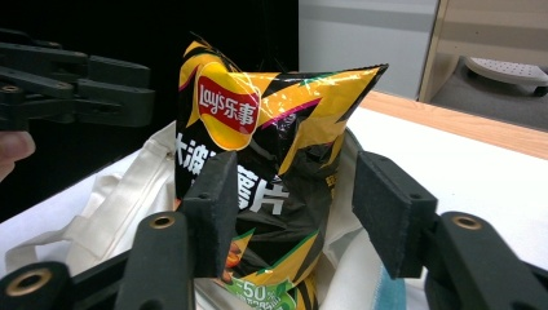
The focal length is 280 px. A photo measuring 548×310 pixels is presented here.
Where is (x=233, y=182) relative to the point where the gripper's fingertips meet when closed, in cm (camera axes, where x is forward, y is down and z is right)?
(-1.7, 0.3, -2.2)

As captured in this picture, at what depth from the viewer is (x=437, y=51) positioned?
4.120 feet

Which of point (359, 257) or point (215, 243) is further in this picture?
point (359, 257)

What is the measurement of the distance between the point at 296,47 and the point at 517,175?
1.290 metres

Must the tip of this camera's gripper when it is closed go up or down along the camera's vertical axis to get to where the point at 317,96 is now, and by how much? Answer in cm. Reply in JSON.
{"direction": "up", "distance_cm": 3.5}

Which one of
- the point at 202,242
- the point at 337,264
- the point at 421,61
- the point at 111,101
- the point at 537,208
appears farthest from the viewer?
the point at 421,61

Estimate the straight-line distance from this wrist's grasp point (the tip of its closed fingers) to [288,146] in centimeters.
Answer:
3.6

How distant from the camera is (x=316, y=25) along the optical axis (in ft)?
5.059

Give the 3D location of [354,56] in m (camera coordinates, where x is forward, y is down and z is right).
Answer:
(1.503, -0.529, 0.436)

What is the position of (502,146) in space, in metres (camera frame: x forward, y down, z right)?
(0.365, -0.011, 0.299)

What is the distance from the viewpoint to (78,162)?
1.218 m

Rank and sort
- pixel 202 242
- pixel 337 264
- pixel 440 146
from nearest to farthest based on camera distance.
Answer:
pixel 202 242, pixel 337 264, pixel 440 146

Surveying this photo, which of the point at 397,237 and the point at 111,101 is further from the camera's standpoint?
the point at 111,101

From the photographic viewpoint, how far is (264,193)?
6.31 inches

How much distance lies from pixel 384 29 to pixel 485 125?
1105 millimetres

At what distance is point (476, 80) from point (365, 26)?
0.802 meters

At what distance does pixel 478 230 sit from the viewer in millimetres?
62

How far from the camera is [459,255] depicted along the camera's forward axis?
0.183 ft

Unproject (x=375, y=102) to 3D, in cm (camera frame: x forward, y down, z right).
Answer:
(48.1, -8.9, 17.5)

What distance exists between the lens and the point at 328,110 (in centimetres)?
14.1

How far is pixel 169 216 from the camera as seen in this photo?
0.069 m

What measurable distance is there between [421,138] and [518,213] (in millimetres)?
135

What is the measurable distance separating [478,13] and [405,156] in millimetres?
1140

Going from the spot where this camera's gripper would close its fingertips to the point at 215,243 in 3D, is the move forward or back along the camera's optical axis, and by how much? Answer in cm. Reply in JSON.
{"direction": "back", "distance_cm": 3.8}

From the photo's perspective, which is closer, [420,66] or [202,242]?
[202,242]

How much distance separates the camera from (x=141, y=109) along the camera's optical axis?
0.594 ft

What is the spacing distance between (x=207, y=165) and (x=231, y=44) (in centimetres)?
146.8
